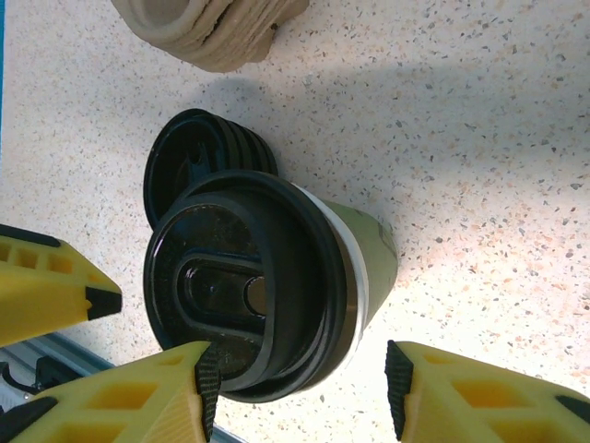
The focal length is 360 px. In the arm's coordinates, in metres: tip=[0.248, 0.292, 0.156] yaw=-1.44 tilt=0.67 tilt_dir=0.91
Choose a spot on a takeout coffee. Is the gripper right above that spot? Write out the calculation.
Takeout coffee: at (277, 295)
Spot straight below the gripper: (352, 325)
Offset right in the picture ~ -0.014 m
Offset up in the picture ~ 0.013 m
Picture right, in the arm's axes = (cos(yaw), sin(yaw)) = (cos(-1.44), sin(-1.44)) = (0.130, -0.991)
Picture up, in the arm's axes = (-sin(yaw), cos(yaw)) = (0.991, 0.130)
Move = offset right * picture right + offset up * picture up = -0.014 * (0.130, -0.991) + 0.013 * (0.991, 0.130) = (0.011, 0.016) m
Target = tip + move = (0.248, 0.292) + (0.011, 0.016) = (0.259, 0.308) m
Length of the move = sqrt(0.011**2 + 0.016**2) = 0.019 m
Lined up (within 0.02 m)? 0.019 < 0.02, so yes
